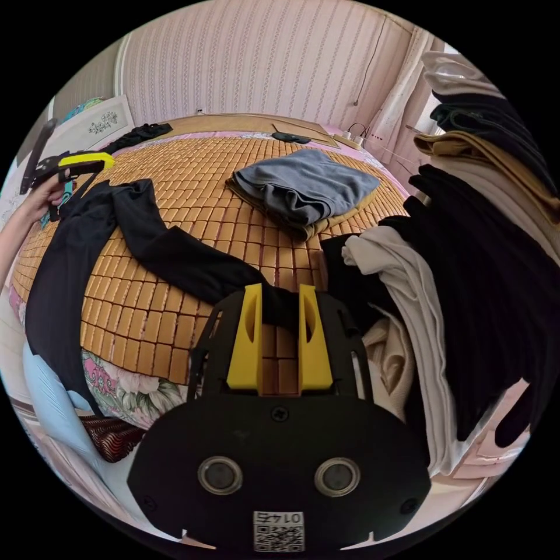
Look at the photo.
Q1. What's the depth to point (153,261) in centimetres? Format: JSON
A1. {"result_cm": 17.9}

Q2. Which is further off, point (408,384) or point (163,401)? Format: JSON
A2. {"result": "point (163,401)"}

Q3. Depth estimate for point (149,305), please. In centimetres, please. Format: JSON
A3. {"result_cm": 16.1}

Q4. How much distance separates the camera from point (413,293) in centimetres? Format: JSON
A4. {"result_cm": 8.7}

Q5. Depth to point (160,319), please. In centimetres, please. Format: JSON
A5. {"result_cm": 15.7}

